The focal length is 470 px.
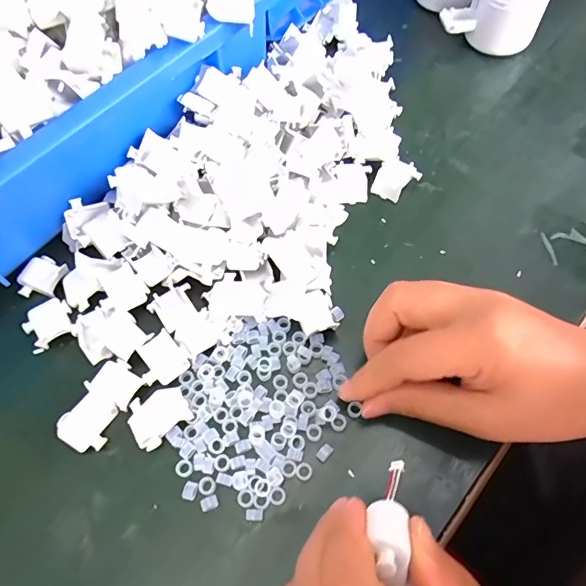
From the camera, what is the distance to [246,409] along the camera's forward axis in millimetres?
269

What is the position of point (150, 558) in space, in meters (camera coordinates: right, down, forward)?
(-0.074, 0.137, 0.240)

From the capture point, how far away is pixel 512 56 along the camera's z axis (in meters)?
0.408

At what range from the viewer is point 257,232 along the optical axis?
306 mm

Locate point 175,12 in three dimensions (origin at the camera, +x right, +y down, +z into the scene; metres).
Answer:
(-0.076, -0.182, 0.302)

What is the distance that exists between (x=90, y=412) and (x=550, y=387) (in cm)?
24.5

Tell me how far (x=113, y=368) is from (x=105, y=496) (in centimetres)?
7.2

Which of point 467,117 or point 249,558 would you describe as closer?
point 249,558

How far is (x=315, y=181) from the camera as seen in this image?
13.02 inches

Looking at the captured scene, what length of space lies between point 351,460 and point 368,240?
148mm

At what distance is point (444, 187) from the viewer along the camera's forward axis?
34.3 centimetres

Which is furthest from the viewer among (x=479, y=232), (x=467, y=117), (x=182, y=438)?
(x=467, y=117)

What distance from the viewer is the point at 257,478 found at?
251 mm

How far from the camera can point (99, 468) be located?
262 mm

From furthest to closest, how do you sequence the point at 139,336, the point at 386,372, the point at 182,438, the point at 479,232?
the point at 479,232, the point at 139,336, the point at 182,438, the point at 386,372

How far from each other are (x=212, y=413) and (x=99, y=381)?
7.1cm

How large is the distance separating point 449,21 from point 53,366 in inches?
16.20

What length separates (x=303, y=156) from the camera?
337 mm

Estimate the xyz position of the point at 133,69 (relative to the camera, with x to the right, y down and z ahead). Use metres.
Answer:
(-0.101, -0.142, 0.295)

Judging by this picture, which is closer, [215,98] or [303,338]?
[303,338]

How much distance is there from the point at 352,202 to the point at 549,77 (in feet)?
0.728

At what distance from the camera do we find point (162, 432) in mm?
264

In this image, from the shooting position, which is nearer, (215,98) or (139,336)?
(139,336)
